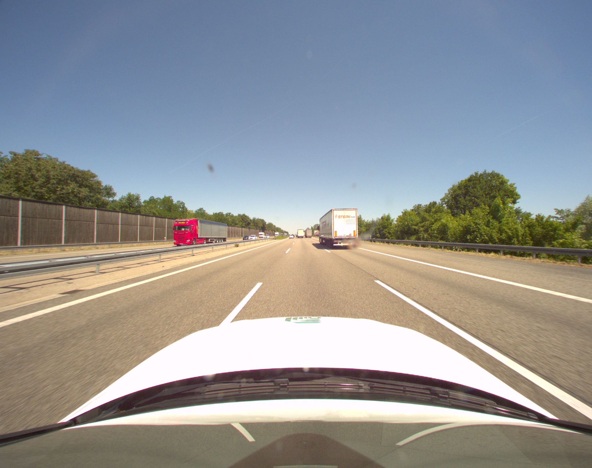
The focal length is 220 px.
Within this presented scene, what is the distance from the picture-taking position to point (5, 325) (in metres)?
3.81

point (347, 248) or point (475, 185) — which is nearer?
point (347, 248)

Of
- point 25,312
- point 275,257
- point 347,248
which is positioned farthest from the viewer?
point 347,248

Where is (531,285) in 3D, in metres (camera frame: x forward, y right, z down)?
(6.20, 6.48, 1.46)

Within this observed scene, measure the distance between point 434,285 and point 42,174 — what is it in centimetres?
3928

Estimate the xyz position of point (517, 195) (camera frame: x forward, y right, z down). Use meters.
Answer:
(53.06, 52.11, -8.73)

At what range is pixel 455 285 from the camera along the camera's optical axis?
6221 millimetres

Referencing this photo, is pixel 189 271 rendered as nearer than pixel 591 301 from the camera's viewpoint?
No

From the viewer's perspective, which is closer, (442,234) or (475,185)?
(442,234)

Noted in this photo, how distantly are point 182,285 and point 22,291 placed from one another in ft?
13.3

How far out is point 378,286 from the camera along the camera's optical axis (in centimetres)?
628

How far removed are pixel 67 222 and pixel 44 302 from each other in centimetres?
3090

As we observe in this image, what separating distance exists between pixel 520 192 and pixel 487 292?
69052 mm

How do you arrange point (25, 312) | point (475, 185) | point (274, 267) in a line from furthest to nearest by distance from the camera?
point (475, 185) → point (274, 267) → point (25, 312)

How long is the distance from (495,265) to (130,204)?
165 ft

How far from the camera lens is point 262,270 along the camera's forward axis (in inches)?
369

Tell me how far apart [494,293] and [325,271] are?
5.15 metres

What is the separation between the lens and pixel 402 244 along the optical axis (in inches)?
1148

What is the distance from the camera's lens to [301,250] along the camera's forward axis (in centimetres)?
2143

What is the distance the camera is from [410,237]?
32.0 meters

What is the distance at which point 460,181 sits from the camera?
5927 centimetres

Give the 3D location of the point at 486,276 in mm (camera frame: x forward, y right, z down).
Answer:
(7570, 6357, 1480)

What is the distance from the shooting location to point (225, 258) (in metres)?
14.9
